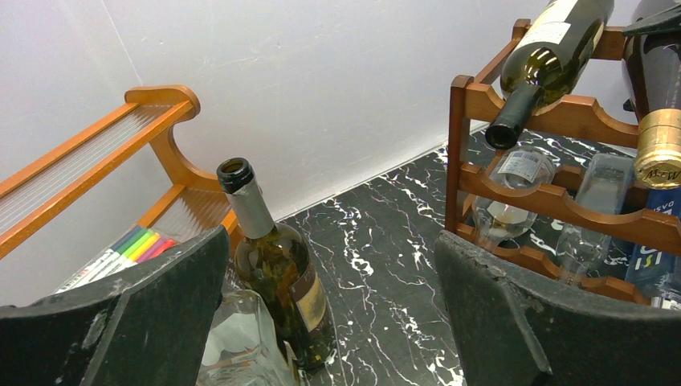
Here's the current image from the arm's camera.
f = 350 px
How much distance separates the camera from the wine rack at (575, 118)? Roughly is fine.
Close to 13 inches.
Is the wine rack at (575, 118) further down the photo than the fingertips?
No.
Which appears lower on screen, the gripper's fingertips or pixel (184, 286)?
In the photo, pixel (184, 286) appears lower than the gripper's fingertips.
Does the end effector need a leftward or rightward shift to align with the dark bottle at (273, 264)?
Left, I think.
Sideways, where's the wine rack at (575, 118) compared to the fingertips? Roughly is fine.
9 inches to the right, more or less.
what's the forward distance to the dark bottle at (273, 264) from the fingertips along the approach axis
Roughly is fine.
It's 3 inches.
